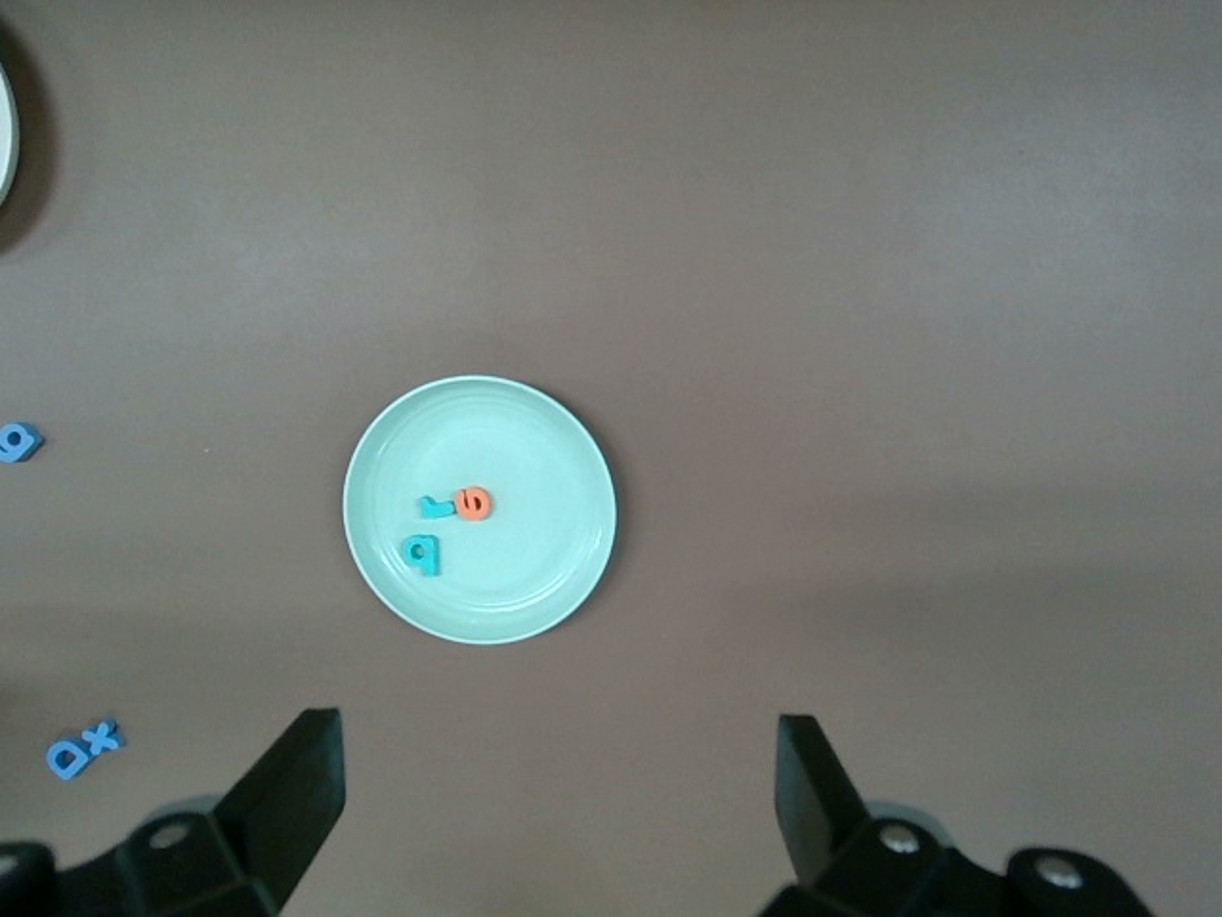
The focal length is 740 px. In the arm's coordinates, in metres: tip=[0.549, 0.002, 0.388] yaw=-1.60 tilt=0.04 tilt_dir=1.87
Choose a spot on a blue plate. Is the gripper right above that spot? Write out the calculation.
Blue plate: pixel (520, 568)
Where the gripper would land: (618, 473)
Offset right in the image: about -0.075 m
Offset up in the image: about -0.071 m
Image right, in the arm's axes = (cos(yaw), sin(yaw)) = (cos(-1.60), sin(-1.60)) = (-0.029, -1.000)
Image up, in the arm's axes = (-sin(yaw), cos(yaw)) = (1.000, -0.029)
Move = offset right * image right + offset up * image up = -0.075 * (-0.029, -1.000) + (-0.071) * (1.000, -0.029) = (-0.069, 0.077) m
New position = tip + move = (0.549, 0.002) + (-0.069, 0.077) = (0.480, 0.079) m
Length of the move = sqrt((-0.069)^2 + 0.077^2) = 0.103 m
Lined up (within 0.02 m)? 0.103 >= 0.02, so no
